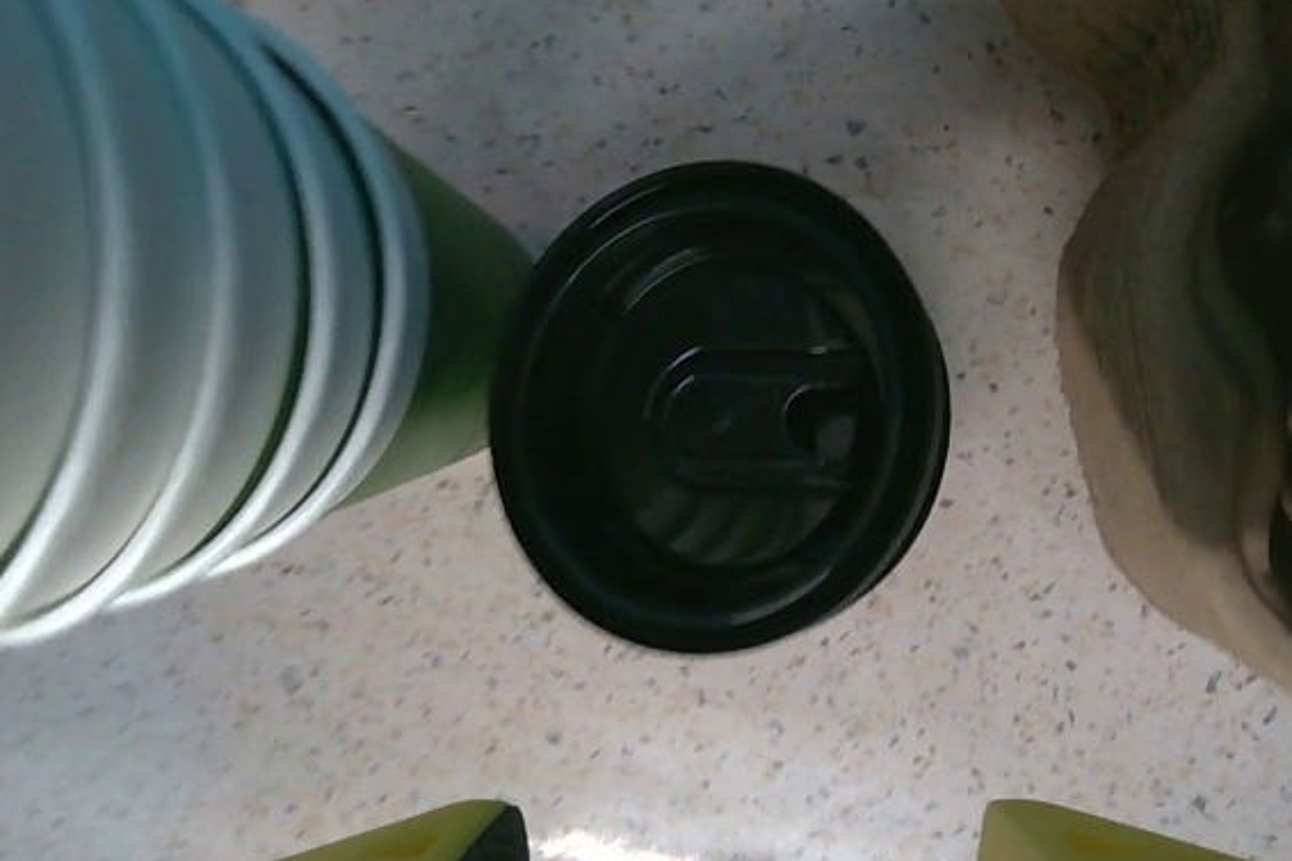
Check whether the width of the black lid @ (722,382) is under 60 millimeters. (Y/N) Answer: N
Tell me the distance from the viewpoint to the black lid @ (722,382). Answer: around 180 millimeters
